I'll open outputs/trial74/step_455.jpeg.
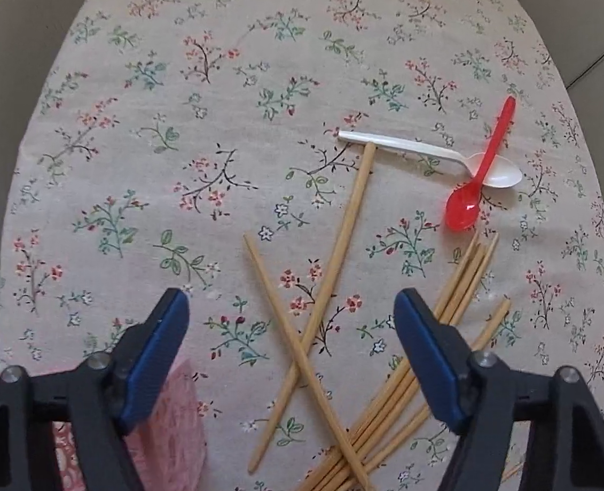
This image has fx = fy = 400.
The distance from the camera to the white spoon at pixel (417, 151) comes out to 21.7 centimeters.
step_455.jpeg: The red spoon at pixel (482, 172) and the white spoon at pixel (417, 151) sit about 5.6 centimeters from each other.
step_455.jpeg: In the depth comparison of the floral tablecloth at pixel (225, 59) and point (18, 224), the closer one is point (18, 224).
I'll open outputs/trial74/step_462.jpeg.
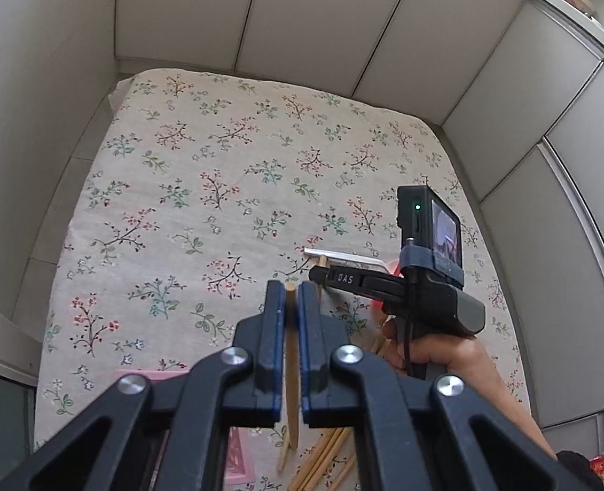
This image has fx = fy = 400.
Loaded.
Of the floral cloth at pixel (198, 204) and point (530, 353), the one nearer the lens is the floral cloth at pixel (198, 204).
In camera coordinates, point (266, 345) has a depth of 7.2 centimeters.
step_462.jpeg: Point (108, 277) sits 27.1 centimeters from the camera.
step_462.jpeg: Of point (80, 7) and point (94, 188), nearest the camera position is point (94, 188).
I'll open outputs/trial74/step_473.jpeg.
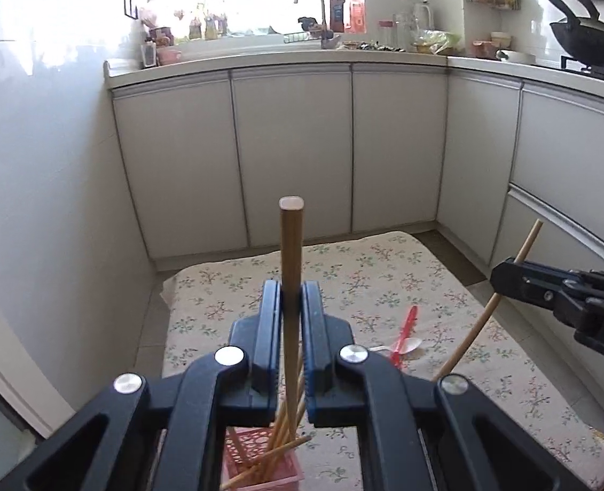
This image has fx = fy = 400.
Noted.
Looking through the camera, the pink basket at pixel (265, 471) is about 28.4 centimeters away.
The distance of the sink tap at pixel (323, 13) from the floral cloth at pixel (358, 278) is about 112.3 centimeters.
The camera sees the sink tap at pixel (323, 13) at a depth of 112.3 centimeters.
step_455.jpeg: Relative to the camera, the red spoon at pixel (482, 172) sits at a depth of 21.9 centimeters.
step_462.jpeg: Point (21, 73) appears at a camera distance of 33.2 centimeters.
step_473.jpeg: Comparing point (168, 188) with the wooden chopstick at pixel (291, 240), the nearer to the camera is the wooden chopstick at pixel (291, 240).
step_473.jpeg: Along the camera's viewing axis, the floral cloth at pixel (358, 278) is 66.1 centimeters out.
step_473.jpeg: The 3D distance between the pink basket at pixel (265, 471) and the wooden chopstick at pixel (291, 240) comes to 30.3 centimeters.
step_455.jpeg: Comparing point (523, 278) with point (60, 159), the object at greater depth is point (523, 278).
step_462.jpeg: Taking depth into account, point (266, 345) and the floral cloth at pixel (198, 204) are 30.6 centimeters apart.
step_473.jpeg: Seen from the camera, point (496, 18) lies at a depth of 108.3 centimeters.
